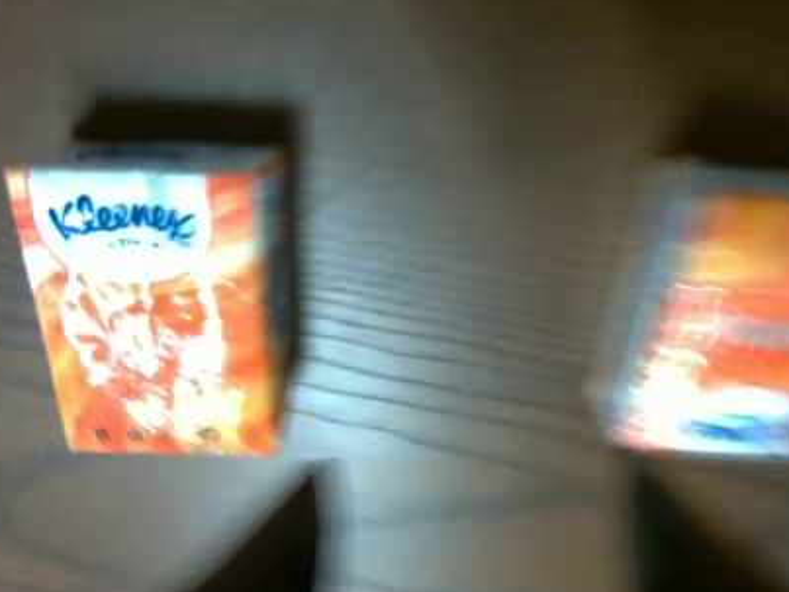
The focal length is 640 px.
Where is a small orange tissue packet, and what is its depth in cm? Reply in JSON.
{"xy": [147, 220], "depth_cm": 12.9}
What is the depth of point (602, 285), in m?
0.169
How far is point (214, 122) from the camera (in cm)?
14.7
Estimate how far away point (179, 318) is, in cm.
13.8
